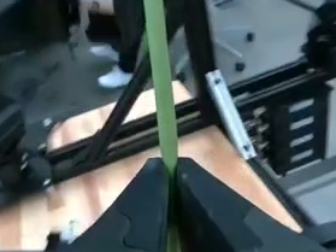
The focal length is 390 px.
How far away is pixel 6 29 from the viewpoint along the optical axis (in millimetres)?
230

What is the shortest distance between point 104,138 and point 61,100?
1.894m

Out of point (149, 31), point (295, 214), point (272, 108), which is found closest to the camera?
point (149, 31)

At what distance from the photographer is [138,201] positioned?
77 mm

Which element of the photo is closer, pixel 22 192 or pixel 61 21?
pixel 61 21

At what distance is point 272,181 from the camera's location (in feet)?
1.907

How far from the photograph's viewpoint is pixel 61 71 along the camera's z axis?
2800 mm

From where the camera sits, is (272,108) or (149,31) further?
(272,108)

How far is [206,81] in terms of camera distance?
65.5 cm

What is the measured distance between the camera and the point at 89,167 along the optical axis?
67.3cm

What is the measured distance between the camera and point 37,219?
0.609m

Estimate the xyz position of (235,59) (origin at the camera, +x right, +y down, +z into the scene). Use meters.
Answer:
(0.424, -0.424, 2.511)

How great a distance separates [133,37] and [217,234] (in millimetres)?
205

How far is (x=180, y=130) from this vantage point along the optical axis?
0.702 m

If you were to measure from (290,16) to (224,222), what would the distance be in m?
3.052

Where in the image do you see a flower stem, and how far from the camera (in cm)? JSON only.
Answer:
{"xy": [156, 21], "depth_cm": 9.4}

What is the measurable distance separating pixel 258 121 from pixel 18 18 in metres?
0.586

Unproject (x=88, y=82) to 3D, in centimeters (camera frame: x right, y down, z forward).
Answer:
(-53.8, -29.2, 258.6)
